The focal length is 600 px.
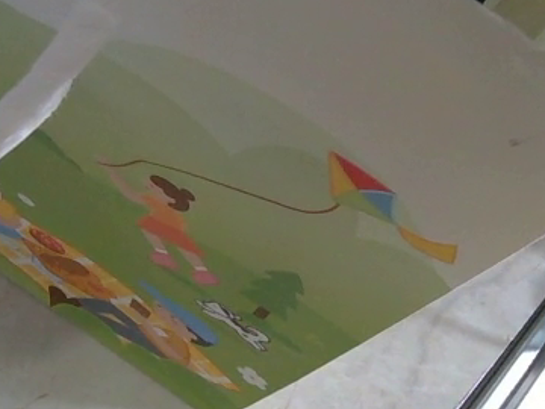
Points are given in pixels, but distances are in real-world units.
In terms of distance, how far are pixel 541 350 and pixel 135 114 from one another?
33.4 centimetres

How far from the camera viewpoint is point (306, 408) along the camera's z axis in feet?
1.009

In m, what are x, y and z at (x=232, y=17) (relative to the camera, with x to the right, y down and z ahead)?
(-0.006, -0.029, 0.096)

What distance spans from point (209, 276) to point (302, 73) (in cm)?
9.2

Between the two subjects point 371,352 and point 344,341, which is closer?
point 344,341

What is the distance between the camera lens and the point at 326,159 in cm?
10.3

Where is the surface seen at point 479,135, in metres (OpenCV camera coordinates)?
(0.029, -0.010, 0.081)

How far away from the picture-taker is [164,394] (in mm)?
290

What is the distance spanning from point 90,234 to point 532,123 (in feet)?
0.508

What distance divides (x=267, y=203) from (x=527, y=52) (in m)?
0.069

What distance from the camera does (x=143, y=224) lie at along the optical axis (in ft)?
0.566

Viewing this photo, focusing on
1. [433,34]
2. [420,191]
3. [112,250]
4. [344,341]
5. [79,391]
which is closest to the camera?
[433,34]

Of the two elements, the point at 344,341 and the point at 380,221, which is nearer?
the point at 380,221

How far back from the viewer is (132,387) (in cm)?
28.8

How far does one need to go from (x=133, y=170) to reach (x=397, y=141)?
0.263 ft

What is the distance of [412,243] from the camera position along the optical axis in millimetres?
107

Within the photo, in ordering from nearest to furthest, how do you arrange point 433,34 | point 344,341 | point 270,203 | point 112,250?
point 433,34 → point 270,203 → point 344,341 → point 112,250

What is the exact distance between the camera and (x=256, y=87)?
0.341ft

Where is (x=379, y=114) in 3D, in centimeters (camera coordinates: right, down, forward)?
(1.6, -1.3, 8.8)

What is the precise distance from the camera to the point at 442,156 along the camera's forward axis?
8.7 cm

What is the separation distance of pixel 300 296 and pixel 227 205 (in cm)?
3.1

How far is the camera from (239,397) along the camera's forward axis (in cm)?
24.3
